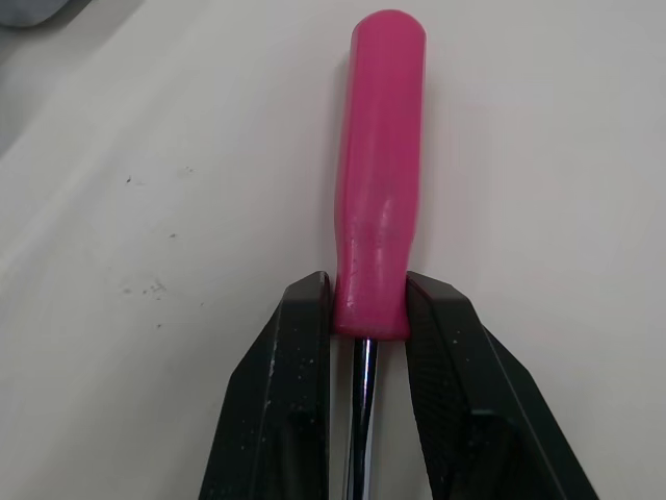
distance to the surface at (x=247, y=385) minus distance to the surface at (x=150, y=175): -4.9 centimetres
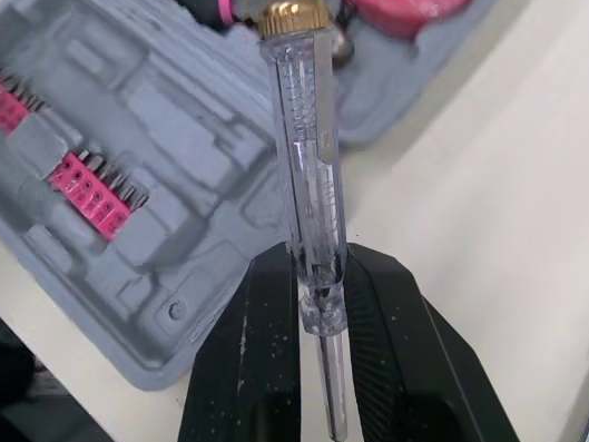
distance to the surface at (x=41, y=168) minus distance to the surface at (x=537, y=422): 3.9 centimetres
